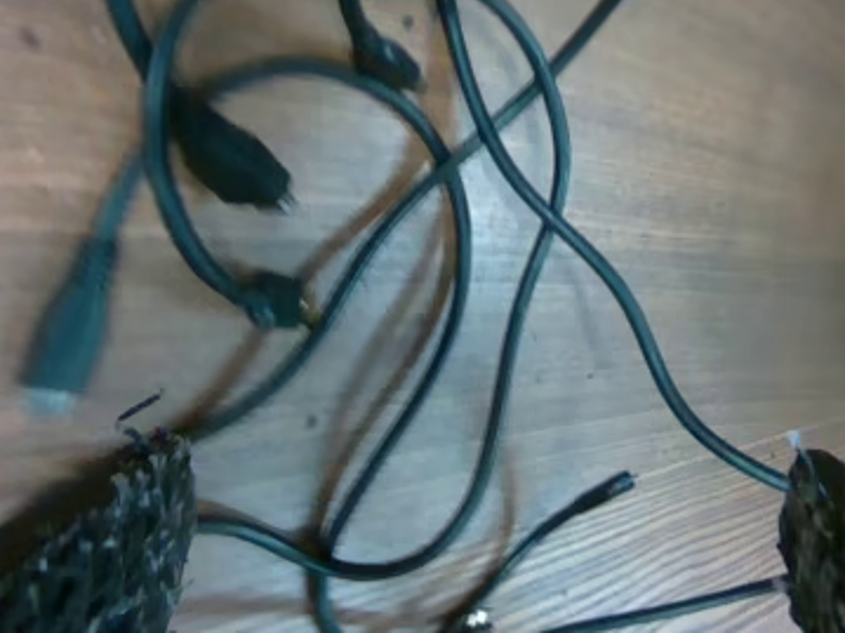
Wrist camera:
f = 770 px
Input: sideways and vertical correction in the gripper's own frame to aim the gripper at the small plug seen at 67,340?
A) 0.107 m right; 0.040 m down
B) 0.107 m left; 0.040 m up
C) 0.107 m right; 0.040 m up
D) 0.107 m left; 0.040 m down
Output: D
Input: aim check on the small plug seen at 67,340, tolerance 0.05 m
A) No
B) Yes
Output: A
